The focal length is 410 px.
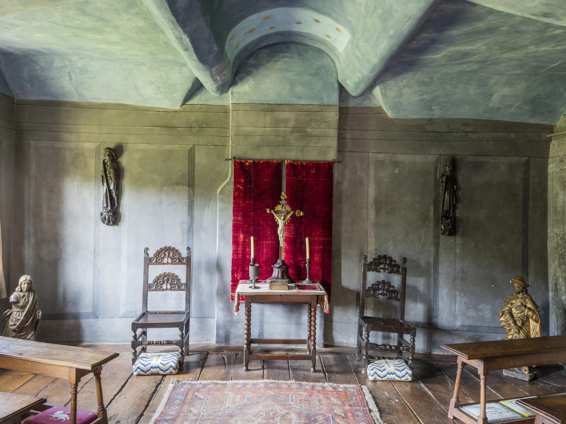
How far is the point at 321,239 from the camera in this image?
5.03m

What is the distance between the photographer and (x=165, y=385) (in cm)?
393

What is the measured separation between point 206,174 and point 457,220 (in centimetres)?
317

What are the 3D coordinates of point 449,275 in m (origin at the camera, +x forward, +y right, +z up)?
(5.11, 2.05, -0.78)

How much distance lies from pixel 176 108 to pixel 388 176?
2788 millimetres

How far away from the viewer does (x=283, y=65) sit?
5030 mm

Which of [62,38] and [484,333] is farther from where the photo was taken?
[484,333]

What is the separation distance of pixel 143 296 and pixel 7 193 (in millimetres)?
2062

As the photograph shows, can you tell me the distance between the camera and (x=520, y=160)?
5148 mm

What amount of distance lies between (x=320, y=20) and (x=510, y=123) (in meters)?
2.71

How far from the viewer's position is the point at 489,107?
5.00 metres

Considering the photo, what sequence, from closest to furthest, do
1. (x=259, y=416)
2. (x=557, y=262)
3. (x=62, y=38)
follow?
(x=259, y=416) < (x=62, y=38) < (x=557, y=262)

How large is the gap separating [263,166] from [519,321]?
3.36 metres

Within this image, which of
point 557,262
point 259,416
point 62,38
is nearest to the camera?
point 259,416

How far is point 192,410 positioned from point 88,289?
7.90ft

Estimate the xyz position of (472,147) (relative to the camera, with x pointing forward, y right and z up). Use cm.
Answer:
(515, 235, 80)

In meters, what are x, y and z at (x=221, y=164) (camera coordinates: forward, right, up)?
(5.15, -0.78, 0.59)

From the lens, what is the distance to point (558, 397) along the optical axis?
8.63 feet

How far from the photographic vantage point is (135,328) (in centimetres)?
426

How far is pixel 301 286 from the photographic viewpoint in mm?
4644

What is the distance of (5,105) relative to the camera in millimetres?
4870

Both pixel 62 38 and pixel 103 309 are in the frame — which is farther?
pixel 103 309

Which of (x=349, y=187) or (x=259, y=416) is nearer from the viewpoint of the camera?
(x=259, y=416)
